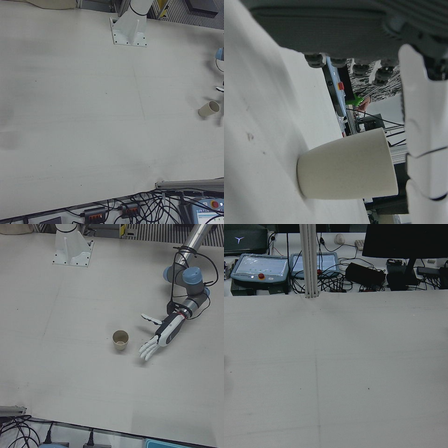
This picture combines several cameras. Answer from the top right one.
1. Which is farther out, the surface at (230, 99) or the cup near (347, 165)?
the cup near (347, 165)
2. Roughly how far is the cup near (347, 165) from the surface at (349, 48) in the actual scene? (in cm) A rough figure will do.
approx. 15 cm
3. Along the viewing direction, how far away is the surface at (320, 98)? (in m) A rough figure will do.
approx. 0.50 m
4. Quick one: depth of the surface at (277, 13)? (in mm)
approx. 78 mm
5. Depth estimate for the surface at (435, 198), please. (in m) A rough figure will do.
approx. 0.12 m
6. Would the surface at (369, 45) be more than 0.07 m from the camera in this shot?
yes
